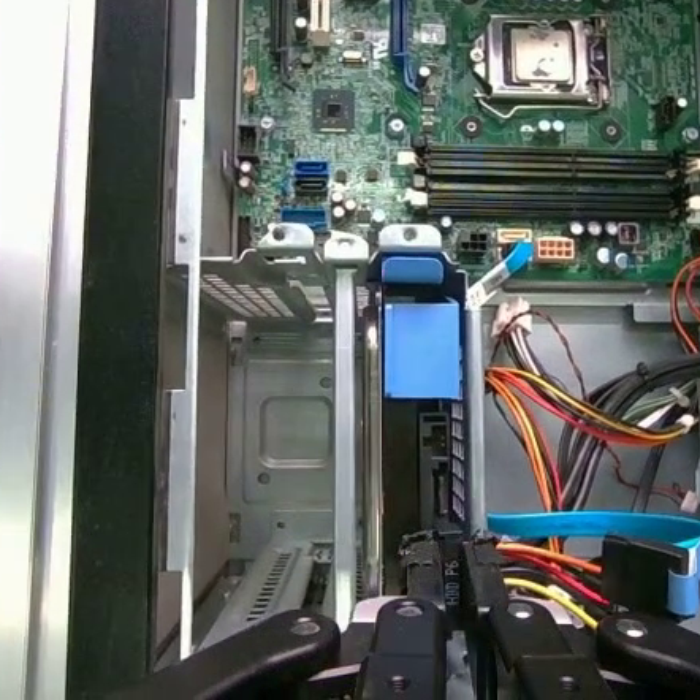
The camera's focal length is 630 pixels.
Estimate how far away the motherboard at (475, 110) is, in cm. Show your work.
Physical size ≈ 24.7 cm
Edge pixels: (241, 110), (697, 110)
Size in the image = 697 - 241 = 456 px
Depth = focal length * physical size / size in the image = 630 * 24.7 / 456 = 34.1 cm
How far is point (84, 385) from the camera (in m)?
0.153
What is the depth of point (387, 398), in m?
0.177
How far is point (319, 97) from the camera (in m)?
0.328
